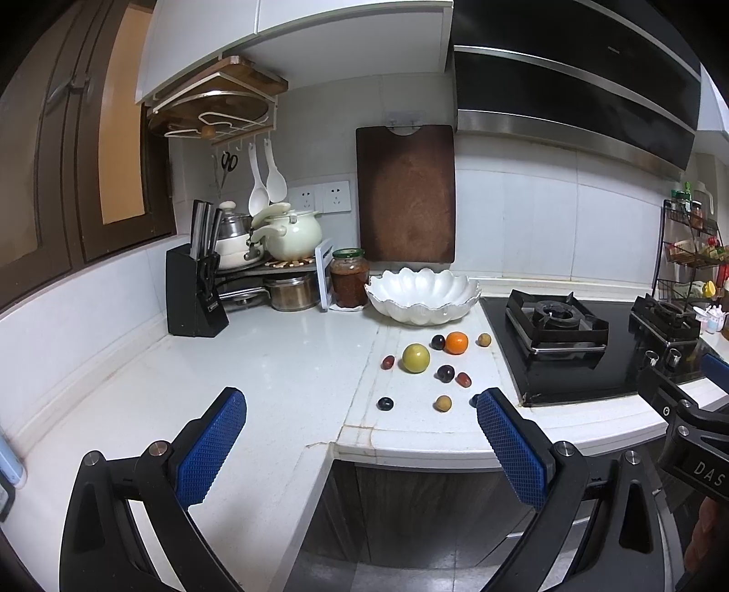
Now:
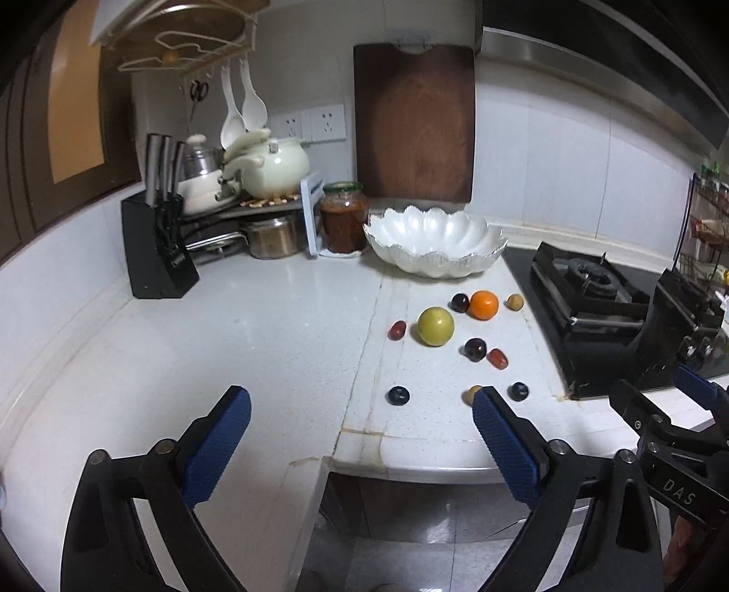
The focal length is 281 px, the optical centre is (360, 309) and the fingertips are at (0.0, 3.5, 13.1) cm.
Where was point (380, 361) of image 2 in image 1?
[374, 382]
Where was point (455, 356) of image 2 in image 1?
[431, 379]
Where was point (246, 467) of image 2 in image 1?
[272, 450]
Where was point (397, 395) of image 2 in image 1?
[384, 403]
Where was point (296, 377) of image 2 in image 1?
[311, 392]
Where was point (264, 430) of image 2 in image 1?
[287, 424]
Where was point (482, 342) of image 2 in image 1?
[451, 367]
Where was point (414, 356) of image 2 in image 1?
[400, 379]
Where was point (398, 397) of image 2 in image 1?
[385, 404]
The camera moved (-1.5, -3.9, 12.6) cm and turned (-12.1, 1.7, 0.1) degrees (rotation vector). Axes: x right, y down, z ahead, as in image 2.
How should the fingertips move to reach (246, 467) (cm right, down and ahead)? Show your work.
In image 1: (272, 450)
Lens distortion: too large to triangulate
Estimated depth ≈ 22.0 cm
Right of the camera ≈ -10.8 cm
Down from the camera ≈ 15.1 cm
Offset = (right, down, depth) - fingertips = (-10.8, 15.1, 22.0) - (0.0, 3.5, 13.1) = (-10.8, 11.6, 8.9) cm
Would closing now pinch that exact spot? no
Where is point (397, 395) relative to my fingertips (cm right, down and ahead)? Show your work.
In image 1: (384, 403)
Lens distortion: small
With the camera's turn undone = (384, 403) rotated by (12.1, -1.7, -0.1) degrees = (375, 340)
Parallax in y = 340 - 395 = -55 px
Pixels from centre = 340 - 309 = 31 px
Depth = (focal length * move down - pixels from centre * move ahead) / parallax = (281 * (-3.9) - 31 * 12.6) / (-55) = (-1095.9 - 390.6) / (-55) = -1486.5 / (-55) = 27.0 cm
Right of the camera ≈ 3.7 cm
Down from the camera ≈ 8.7 cm
Offset = (right, down, depth) - fingertips = (3.7, 8.7, 27.0) - (0.0, 3.5, 13.1) = (3.7, 5.2, 13.9) cm
Would closing now pinch that exact spot? no
